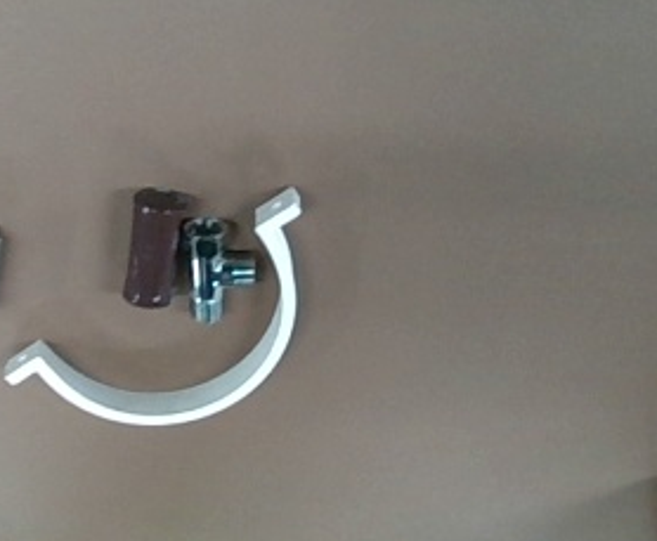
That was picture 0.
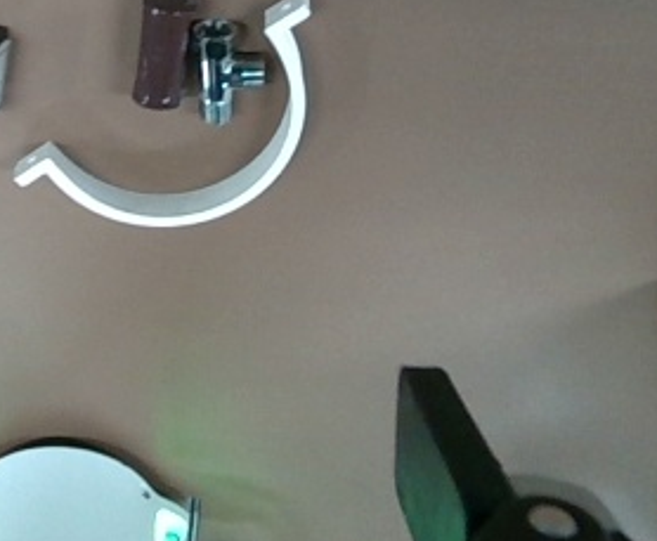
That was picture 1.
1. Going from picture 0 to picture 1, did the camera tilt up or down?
down
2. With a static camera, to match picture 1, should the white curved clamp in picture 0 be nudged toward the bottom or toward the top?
toward the top
